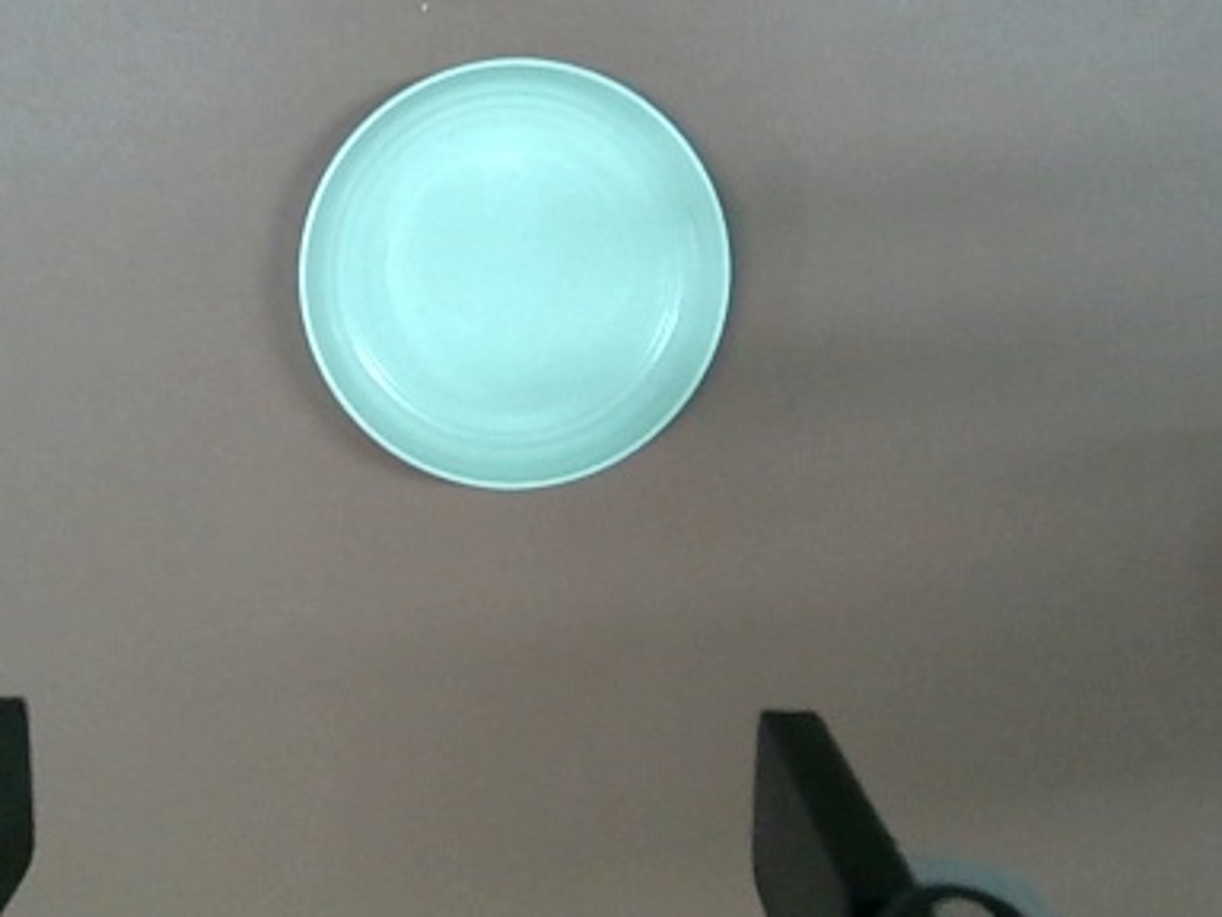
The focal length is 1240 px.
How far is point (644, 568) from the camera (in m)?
0.56
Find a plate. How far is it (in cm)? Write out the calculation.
Location: (513, 253)
Edge pixels: (303, 315), (724, 231)
Apparent span = √((724 - 303)² + (315 - 231)²) = 429 px
True span ≈ 18.3 cm
Distance = focal length · true span / apparent span = 1240 · 18.3 / 429 = 52.9 cm
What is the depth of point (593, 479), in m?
0.56
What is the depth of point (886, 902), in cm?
10.2
